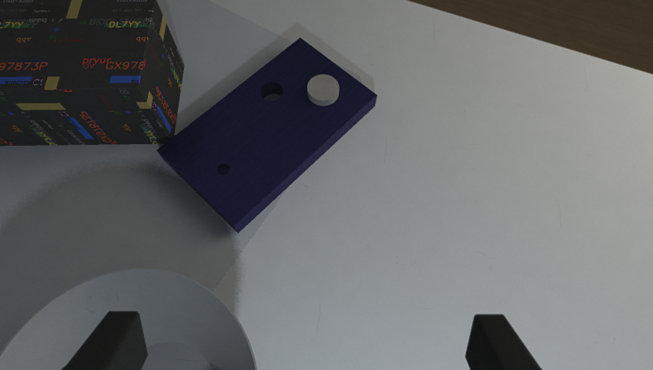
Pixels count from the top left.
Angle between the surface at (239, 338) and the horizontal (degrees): 65
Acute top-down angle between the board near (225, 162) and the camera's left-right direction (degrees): 47
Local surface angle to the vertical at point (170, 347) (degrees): 90
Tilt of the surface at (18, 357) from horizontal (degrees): 66
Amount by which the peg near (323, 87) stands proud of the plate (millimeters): 8
